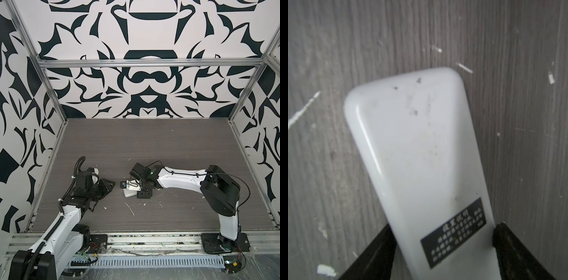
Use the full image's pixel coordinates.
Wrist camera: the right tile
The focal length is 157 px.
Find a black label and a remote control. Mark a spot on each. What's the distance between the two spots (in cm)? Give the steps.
Black label: at (454, 232), depth ≈ 7.6 cm
Remote control: at (421, 150), depth ≈ 6.8 cm
Gap across the image ≈ 4.0 cm
Depth gap = 7.6 - 6.8 = 0.8 cm
Straight-line distance = √(gap across the image² + depth gap²) = √(4.0² + 0.8²) = 4.1 cm
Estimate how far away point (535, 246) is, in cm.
12.5
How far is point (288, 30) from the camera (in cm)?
7.0
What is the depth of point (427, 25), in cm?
8.0
